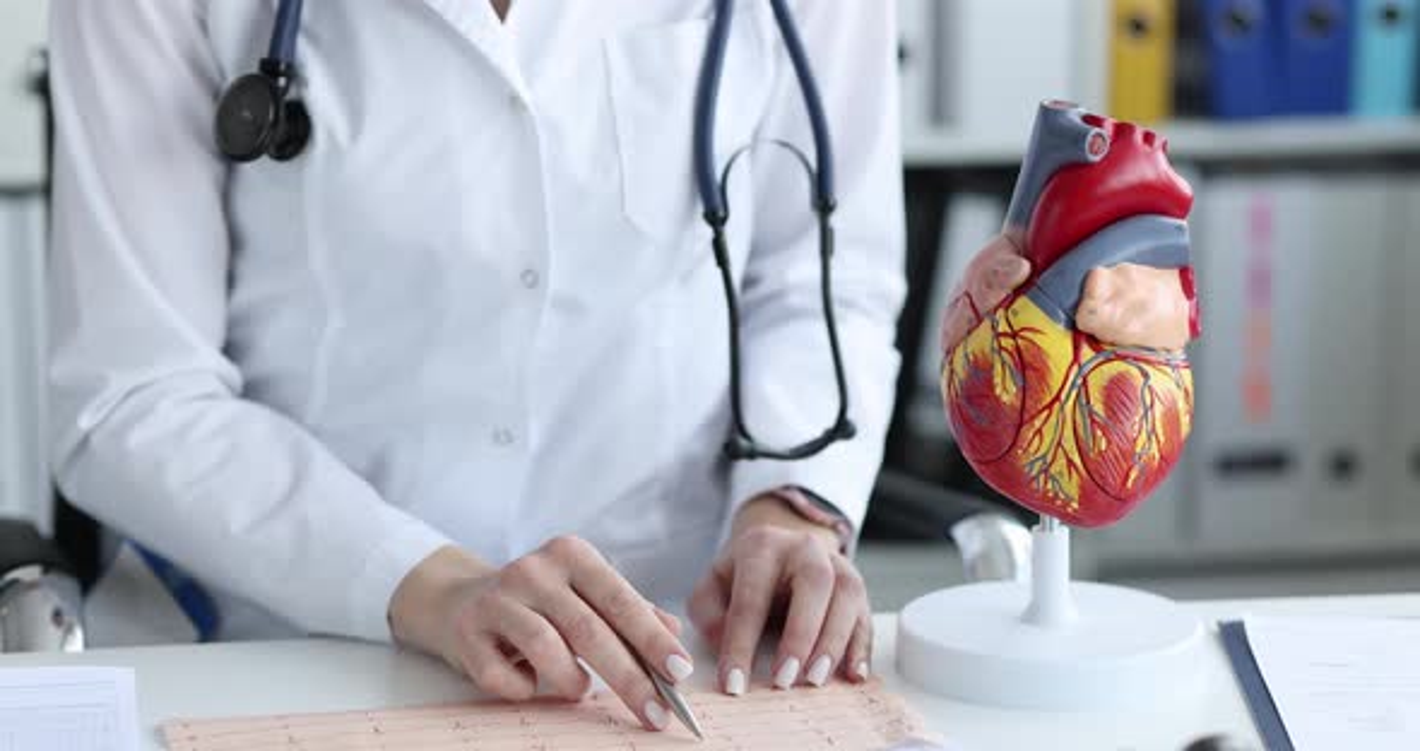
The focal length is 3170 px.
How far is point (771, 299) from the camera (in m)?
1.649
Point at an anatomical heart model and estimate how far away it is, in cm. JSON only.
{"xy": [1038, 343], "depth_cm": 127.3}
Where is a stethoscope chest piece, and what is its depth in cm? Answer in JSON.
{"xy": [261, 119], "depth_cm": 147.0}
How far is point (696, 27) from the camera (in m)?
1.569
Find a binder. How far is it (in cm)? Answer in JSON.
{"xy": [1291, 362], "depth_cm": 292.8}
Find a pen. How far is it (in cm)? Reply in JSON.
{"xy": [670, 694], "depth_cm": 129.8}
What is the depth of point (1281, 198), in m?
2.879
